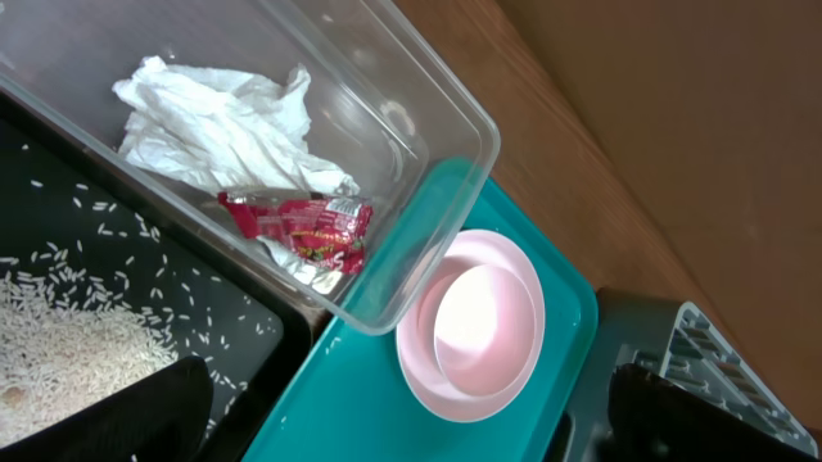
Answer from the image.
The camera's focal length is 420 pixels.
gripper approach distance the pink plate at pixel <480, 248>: 304 mm.
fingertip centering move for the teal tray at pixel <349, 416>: Left 55 mm, down 229 mm.
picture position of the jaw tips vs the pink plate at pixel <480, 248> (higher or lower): Lower.
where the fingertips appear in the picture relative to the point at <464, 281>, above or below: Below.
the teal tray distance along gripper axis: 182 mm.
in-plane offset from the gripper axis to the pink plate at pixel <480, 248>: Right 68 mm, down 129 mm.
